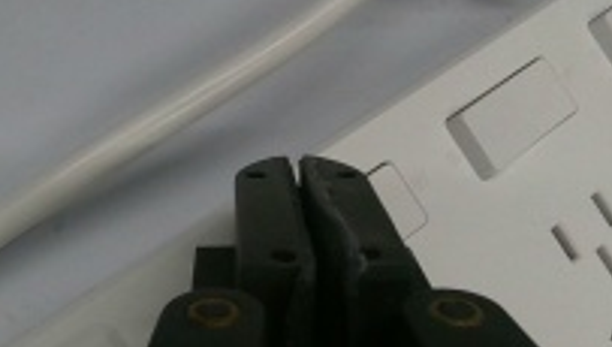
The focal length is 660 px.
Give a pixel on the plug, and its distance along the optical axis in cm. I'd need a view that shows the plug, and this one doesn't.
